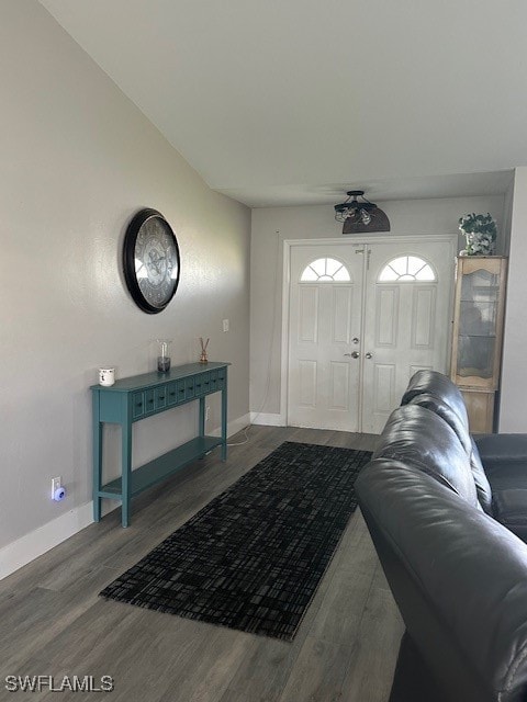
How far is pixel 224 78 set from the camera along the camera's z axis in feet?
11.0

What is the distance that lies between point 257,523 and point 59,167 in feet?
7.83

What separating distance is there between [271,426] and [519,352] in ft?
8.97

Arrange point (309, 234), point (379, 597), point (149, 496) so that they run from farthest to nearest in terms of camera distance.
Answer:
1. point (309, 234)
2. point (149, 496)
3. point (379, 597)

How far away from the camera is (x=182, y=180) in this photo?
4.33 m

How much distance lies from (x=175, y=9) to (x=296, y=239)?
305cm

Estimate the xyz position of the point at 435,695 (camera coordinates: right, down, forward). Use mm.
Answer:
(400, 804, 1260)

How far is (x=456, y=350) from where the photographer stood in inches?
175

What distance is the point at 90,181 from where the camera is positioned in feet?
10.7

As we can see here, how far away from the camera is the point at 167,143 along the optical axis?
13.4ft

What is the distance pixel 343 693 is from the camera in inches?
75.9

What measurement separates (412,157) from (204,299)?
6.79 feet

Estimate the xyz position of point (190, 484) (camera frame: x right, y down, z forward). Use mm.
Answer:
(-551, 1007, 4086)

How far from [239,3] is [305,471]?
127 inches

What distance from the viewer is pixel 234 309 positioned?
5.52 m

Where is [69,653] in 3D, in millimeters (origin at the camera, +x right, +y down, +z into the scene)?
(-763, 1191, 2131)

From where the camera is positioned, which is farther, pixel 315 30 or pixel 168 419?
pixel 168 419

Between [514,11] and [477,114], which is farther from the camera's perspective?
[477,114]

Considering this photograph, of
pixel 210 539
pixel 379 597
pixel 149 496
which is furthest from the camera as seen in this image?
pixel 149 496

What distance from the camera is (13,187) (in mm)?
2684

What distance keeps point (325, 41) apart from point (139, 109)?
4.54 ft

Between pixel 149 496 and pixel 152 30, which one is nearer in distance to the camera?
pixel 152 30

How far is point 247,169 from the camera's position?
4.44 meters
